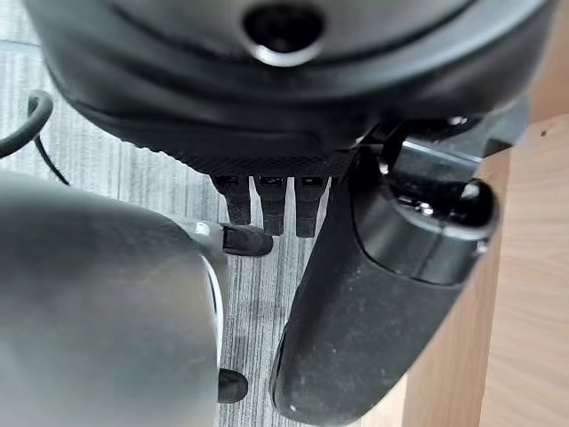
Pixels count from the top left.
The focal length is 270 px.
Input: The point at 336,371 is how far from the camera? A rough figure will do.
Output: The point at 336,371 sits about 10 centimeters away.
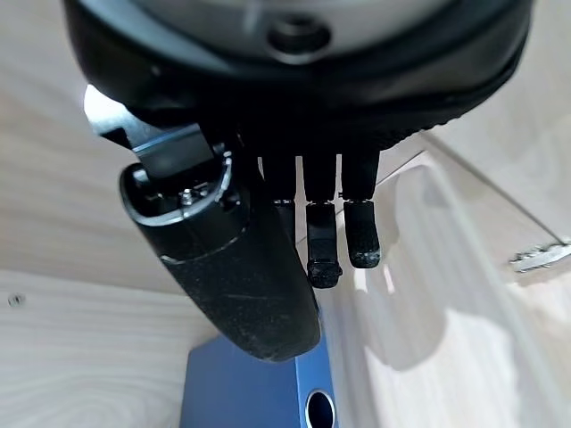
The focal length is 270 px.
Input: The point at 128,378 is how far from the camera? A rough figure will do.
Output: The point at 128,378 sits about 32 centimeters away.
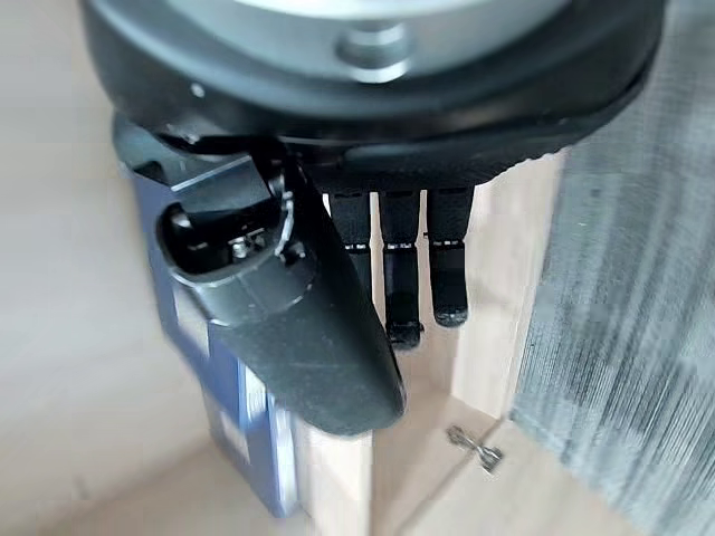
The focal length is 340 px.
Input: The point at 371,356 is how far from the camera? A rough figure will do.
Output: The point at 371,356 sits about 8 centimeters away.
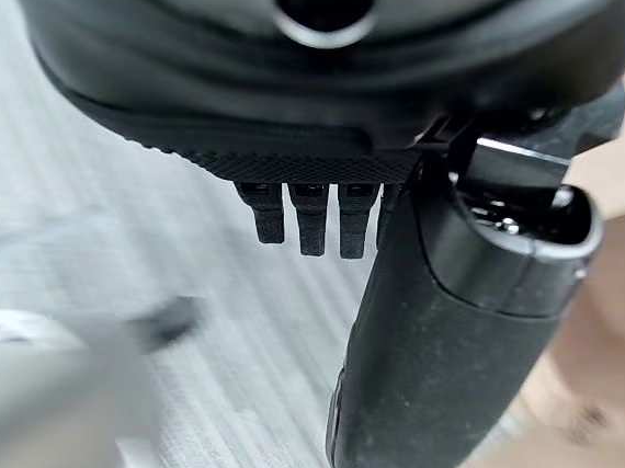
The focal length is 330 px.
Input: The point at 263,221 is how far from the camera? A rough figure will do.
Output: The point at 263,221 sits about 16 centimeters away.
